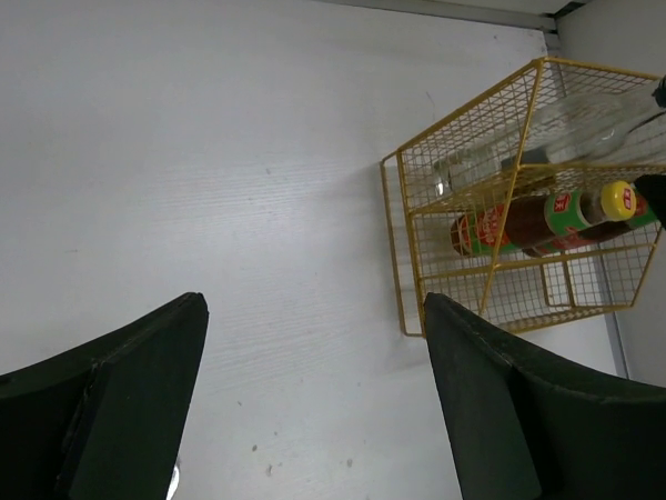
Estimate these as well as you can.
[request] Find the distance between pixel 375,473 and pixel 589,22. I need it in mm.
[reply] 780 millimetres
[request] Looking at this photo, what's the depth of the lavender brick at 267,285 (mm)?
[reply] Lavender brick not visible
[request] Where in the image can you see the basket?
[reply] 409,240
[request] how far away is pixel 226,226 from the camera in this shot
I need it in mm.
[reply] 446 millimetres
